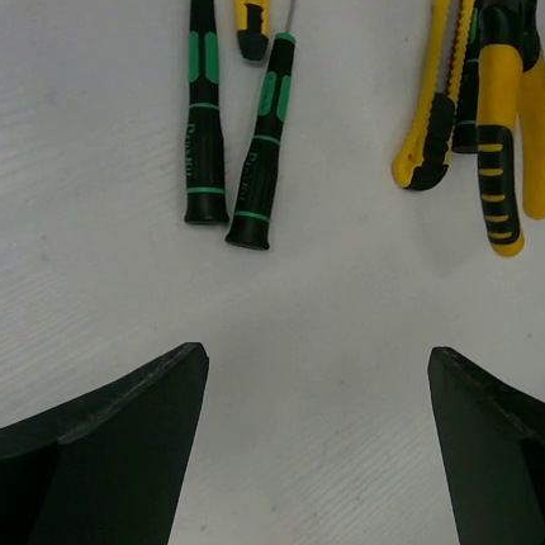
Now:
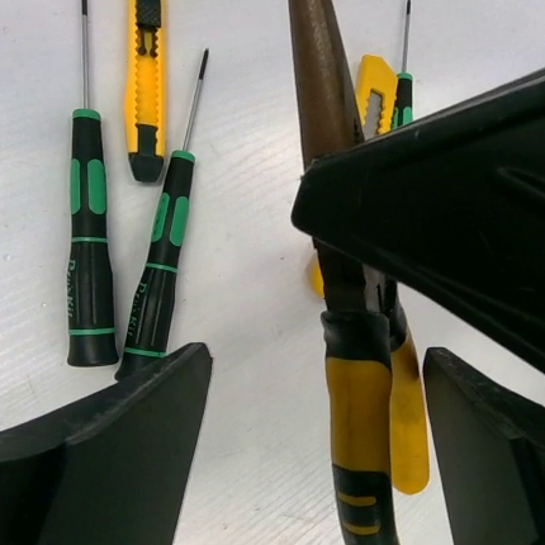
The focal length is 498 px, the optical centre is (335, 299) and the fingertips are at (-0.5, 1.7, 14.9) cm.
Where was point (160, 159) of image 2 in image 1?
[265, 39]
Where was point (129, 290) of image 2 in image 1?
[238, 160]
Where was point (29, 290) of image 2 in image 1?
[152, 152]
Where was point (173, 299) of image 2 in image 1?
[276, 173]
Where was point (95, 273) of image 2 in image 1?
[212, 135]
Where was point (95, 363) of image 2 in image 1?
[210, 218]
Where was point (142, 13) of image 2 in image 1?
out of view
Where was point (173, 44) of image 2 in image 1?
out of view
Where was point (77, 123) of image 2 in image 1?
out of view
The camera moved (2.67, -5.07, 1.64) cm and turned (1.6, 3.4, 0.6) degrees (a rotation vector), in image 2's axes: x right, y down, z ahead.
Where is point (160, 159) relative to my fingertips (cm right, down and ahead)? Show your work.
Match in image 1: (265, 39)
Lens distortion: small
Corrected for the turn = (265, 39) rotated by (-1.6, -3.4, -0.6) degrees = (233, 55)
Parallax in y = 55 − 159 = -104 px
Pixels from centre = 55 − 299 = -244 px
Depth = (focal length × move down − pixels from centre × move ahead) / parallax = (498 × (-5.07) − (-244) × 1.64) / (-104) = (-2524.86 − (-400.16)) / (-104) = -2124.7 / (-104) = 20.4 cm
Right of the camera = (x − centre x) × depth / focal length = (160 − 335) × 20.4 / 498 = -7.2 cm
Down from the camera = (y − centre y) × depth / focal length = (159 − 299) × 20.4 / 498 = -5.7 cm
Offset = (right, down, depth) − fingertips = (-7.2, -5.7, 20.4) − (-0.5, 1.7, 14.9) = (-6.7, -7.4, 5.5) cm
Between the fingers? no
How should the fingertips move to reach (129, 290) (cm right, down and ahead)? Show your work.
Match in image 1: (238, 160)
Lens distortion: small
Corrected for the turn = (238, 160) rotated by (-1.6, -3.4, -0.6) degrees = (206, 174)
Parallax in y = 174 − 290 = -116 px
Pixels from centre = 174 − 299 = -125 px
Depth = (focal length × move down − pixels from centre × move ahead) / parallax = (498 × (-5.07) − (-125) × 1.64) / (-116) = (-2524.86 − (-205)) / (-116) = -2319.86 / (-116) = 20.0 cm
Right of the camera = (x − centre x) × depth / focal length = (129 − 335) × 20.0 / 498 = -8.3 cm
Down from the camera = (y − centre y) × depth / focal length = (290 − 299) × 20.0 / 498 = -0.4 cm
Offset = (right, down, depth) − fingertips = (-8.3, -0.4, 20.0) − (-0.5, 1.7, 14.9) = (-7.8, -2.1, 5.1) cm
Between the fingers? no
